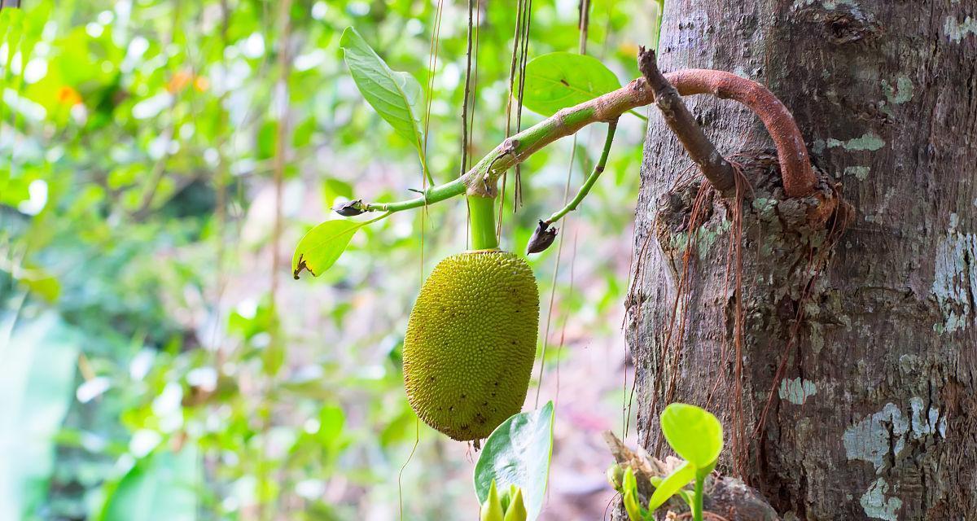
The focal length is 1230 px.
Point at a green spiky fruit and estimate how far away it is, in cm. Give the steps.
Pixel: (472, 343)
Endpoints: (450, 435), (495, 249)
Span in the image = √((495 - 450)² + (435 - 249)²) = 191 px
Real span ≈ 18.9 cm
Depth = focal length · real span / span in the image = 1230 · 18.9 / 191 = 121.7 cm
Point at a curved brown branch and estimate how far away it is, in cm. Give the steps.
Pixel: (766, 113)
Endpoints: (688, 68), (815, 178)
Span in the image = √((815 - 688)² + (178 - 68)²) = 168 px
Real span ≈ 14.7 cm
Depth = focal length · real span / span in the image = 1230 · 14.7 / 168 = 107.6 cm
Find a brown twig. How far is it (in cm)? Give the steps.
Pixel: (685, 124)
Endpoints: (638, 51), (728, 190)
Span in the image = √((728 - 638)² + (190 - 51)²) = 166 px
Real span ≈ 14.0 cm
Depth = focal length · real span / span in the image = 1230 · 14.0 / 166 = 103.7 cm
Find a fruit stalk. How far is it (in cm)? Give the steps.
Pixel: (589, 178)
Endpoints: (548, 225), (616, 120)
Span in the image = √((616 - 548)² + (225 - 120)²) = 125 px
Real span ≈ 12.4 cm
Depth = focal length · real span / span in the image = 1230 · 12.4 / 125 = 122.0 cm
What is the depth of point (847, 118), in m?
1.147
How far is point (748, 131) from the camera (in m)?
1.159
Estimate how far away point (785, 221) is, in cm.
111.3
